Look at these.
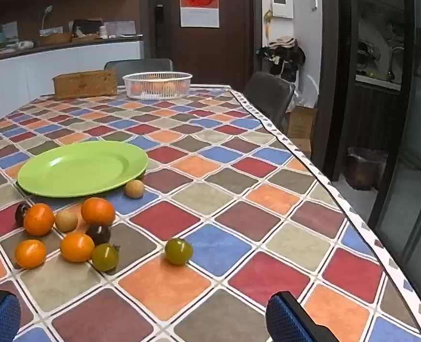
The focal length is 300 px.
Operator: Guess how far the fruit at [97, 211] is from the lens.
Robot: 32.1 centimetres, roughly.
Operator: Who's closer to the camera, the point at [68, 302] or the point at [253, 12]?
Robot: The point at [68, 302] is the nearer one.
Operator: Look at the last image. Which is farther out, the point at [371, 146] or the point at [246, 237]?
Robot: The point at [371, 146] is more distant.
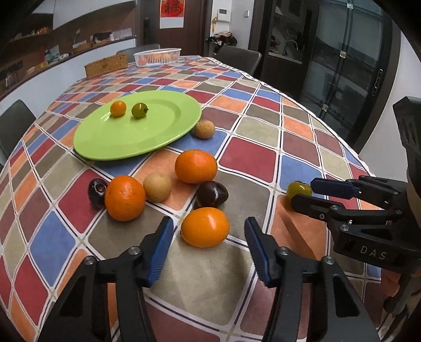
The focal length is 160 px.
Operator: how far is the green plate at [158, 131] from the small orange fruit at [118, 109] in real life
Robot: I get 10.9 centimetres.
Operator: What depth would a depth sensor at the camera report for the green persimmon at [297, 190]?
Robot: Depth: 14.8 centimetres.
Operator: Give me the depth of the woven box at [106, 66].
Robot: I'd say 59.1 centimetres.
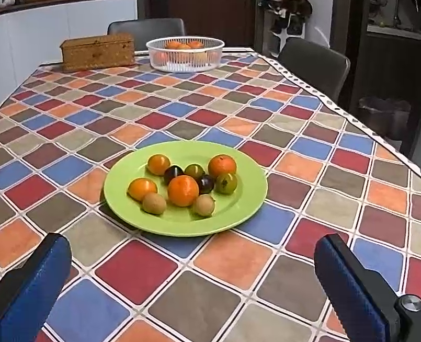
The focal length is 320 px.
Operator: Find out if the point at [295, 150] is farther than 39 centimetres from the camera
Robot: yes
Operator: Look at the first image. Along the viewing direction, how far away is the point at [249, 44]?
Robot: It's about 250.2 centimetres away.
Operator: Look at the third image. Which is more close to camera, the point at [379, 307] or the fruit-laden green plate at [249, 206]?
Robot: The point at [379, 307] sits closer.
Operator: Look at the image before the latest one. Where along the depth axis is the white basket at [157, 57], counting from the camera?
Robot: 59.6 centimetres from the camera.
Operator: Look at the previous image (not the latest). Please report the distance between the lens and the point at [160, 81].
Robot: Depth: 41.7 centimetres.
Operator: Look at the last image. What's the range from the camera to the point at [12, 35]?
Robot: Depth: 169.2 centimetres.
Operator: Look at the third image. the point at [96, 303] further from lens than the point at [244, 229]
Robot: no
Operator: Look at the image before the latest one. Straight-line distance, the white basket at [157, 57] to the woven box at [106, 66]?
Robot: The distance is about 30.8 centimetres.
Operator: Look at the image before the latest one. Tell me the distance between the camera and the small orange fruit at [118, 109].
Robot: Looks like 23.9 centimetres.
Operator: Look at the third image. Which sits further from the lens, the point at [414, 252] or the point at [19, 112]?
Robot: The point at [19, 112] is the farther one.
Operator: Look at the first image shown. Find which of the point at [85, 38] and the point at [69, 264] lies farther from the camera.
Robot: Farther: the point at [85, 38]
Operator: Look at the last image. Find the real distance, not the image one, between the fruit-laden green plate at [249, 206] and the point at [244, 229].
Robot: Estimated: 3.0 centimetres.
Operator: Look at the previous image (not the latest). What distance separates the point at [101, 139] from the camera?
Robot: It's roughly 20.4 centimetres from the lens.
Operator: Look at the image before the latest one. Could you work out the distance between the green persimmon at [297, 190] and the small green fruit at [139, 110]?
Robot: About 25.5 centimetres apart.
